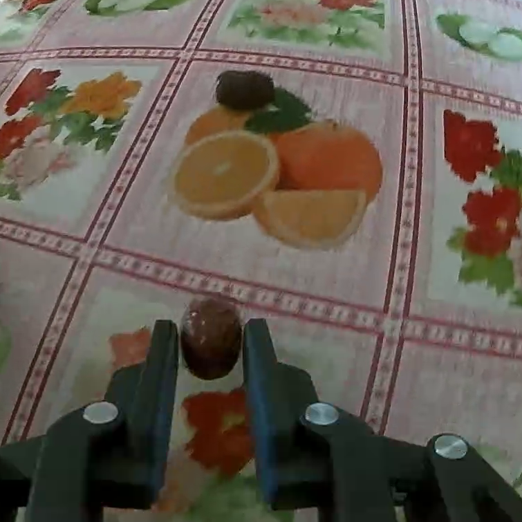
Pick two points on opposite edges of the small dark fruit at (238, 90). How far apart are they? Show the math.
Physical span ~ 2.6 cm
Edges: (216, 89), (274, 92)
Span in the image = sqrt((274 - 216)**2 + (92 - 89)**2) = 58 px
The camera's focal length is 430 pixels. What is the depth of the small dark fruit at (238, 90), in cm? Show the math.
Depth = focal length * physical span / span in the image = 430 * 2.6 / 58 = 19.3 cm
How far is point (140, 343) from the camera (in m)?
0.146
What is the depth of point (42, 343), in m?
0.151
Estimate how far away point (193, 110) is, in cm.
19.6
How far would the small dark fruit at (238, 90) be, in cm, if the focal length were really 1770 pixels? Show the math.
Depth = focal length * physical span / span in the image = 1770 * 2.6 / 58 = 79.3 cm
